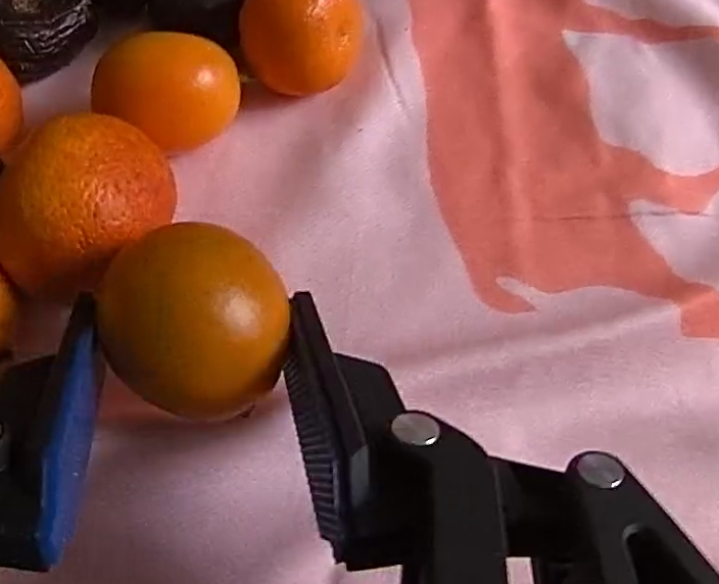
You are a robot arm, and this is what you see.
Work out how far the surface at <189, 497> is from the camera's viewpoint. The surface at <189, 497> lies at roughly 12.1 cm from the camera.
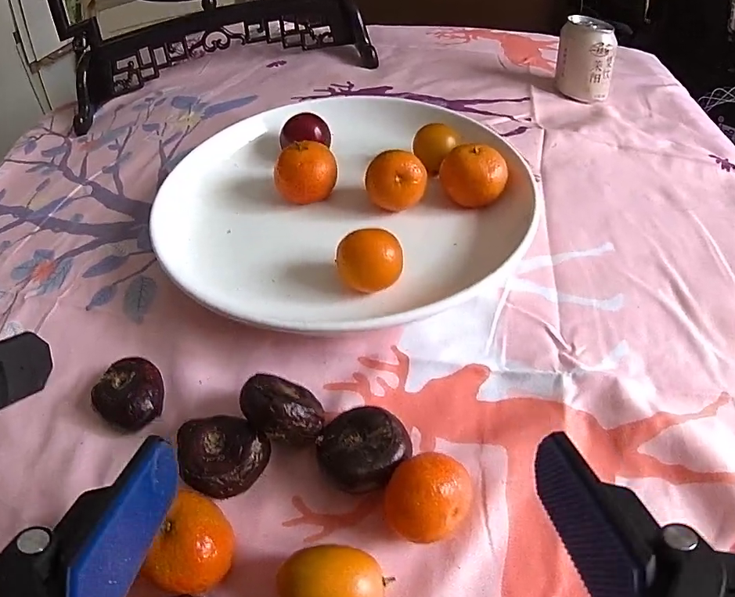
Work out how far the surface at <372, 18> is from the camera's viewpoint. The surface at <372, 18> lies at roughly 111.5 cm from the camera.
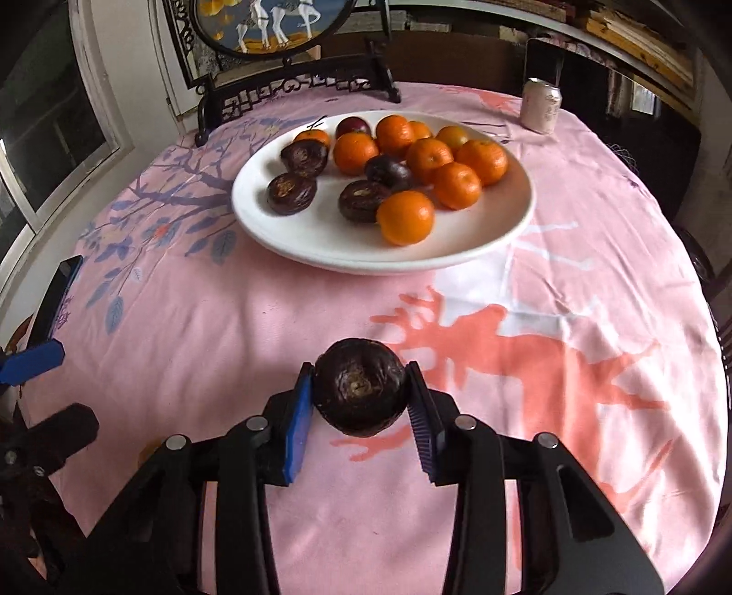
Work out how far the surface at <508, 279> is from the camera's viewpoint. The surface at <508, 279> lies at roughly 17.2 cm from the camera.
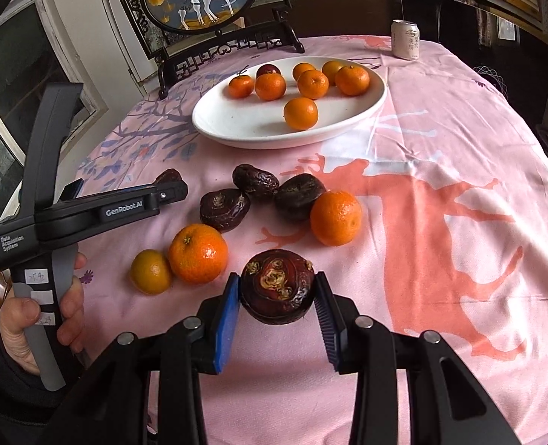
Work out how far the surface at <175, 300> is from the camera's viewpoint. The surface at <175, 300> lies at roughly 16.5 cm from the camera.
